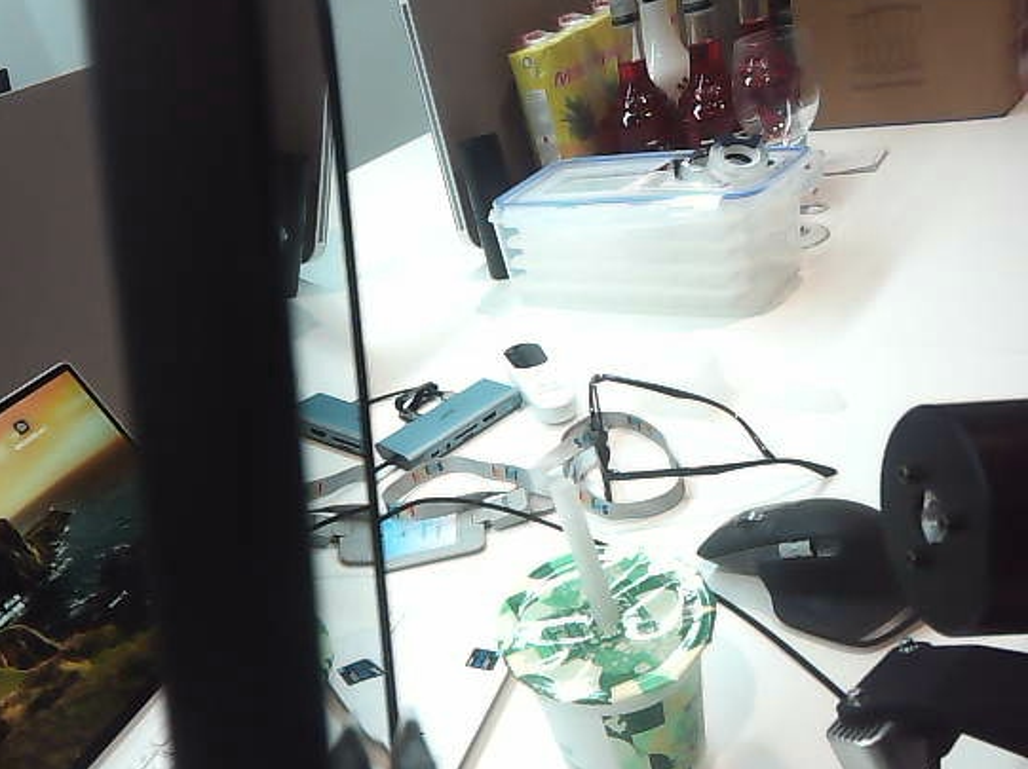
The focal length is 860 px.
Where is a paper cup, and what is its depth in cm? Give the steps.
Location: (620, 692)
Edge pixels: (521, 683), (700, 683)
Size in pixels = 700 - 521 = 179 px
Actual size: about 7.2 cm
Depth = focal length * actual size / size in pixels = 860 * 7.2 / 179 = 34.6 cm
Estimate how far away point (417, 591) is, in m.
0.556
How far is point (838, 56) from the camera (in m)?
1.092
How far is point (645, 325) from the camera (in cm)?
79.8
